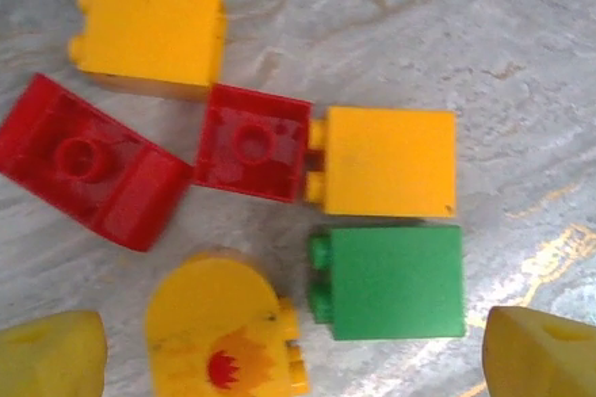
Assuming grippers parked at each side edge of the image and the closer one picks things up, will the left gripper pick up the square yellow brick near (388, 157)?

no

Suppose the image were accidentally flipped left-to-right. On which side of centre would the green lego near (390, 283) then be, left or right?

left

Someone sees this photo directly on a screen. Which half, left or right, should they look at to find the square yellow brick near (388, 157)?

right

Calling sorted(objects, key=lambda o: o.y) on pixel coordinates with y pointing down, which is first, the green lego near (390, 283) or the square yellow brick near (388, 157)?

the square yellow brick

